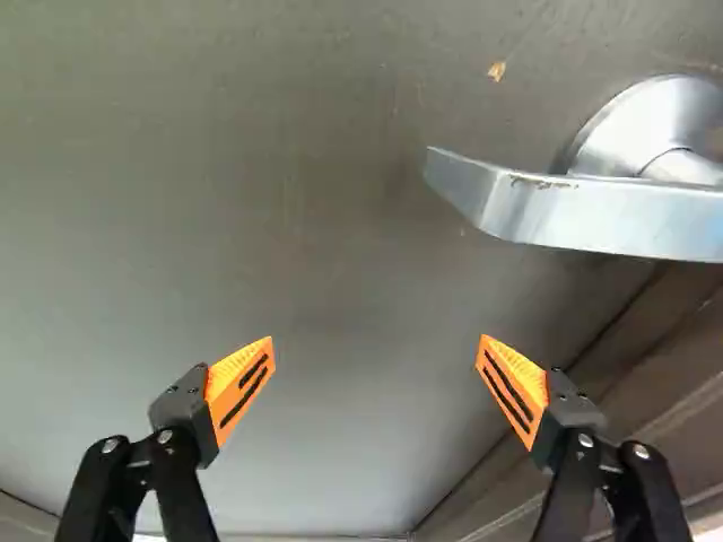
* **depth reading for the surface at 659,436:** 0.175m
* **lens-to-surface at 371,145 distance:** 0.165m
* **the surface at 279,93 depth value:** 0.149m
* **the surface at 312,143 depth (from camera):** 0.164m
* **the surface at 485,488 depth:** 0.392m
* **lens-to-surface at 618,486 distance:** 0.099m
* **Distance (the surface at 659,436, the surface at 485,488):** 0.295m
